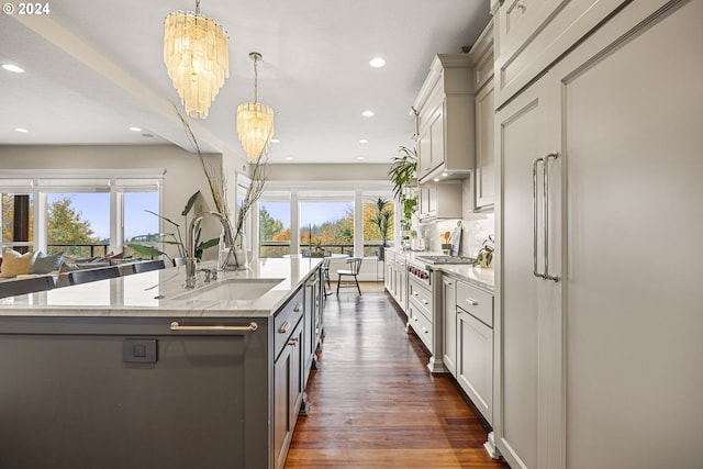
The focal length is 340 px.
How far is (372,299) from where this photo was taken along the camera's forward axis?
19.6 ft

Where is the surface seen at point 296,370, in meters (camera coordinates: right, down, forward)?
(-0.30, 0.73, 1.83)

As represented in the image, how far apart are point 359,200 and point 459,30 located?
558 centimetres

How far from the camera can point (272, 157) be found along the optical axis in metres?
7.38

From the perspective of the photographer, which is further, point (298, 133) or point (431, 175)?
point (298, 133)

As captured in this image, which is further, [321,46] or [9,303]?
[321,46]

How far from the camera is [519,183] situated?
1.52 m

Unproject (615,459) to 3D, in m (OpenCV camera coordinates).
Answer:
(0.75, 0.64, 0.97)

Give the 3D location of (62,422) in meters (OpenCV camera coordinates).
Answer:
(-1.05, 0.68, 1.23)

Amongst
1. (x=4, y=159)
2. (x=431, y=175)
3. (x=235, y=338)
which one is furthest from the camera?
(x=4, y=159)

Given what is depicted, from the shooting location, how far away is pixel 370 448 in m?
1.84

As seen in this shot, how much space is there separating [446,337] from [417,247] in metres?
3.02

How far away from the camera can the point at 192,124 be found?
5164 millimetres

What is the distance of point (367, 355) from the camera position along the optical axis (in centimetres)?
322

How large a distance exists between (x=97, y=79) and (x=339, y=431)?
3.75 meters

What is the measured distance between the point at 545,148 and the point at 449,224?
126 inches

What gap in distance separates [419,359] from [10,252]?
5.68m

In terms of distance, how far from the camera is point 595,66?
1.05m

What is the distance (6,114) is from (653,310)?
7.08 meters

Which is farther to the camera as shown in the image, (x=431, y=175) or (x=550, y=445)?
(x=431, y=175)

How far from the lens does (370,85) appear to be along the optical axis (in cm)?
380

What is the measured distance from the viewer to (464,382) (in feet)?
7.68

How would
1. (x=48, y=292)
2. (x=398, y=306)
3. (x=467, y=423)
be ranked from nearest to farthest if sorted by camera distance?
(x=48, y=292) → (x=467, y=423) → (x=398, y=306)
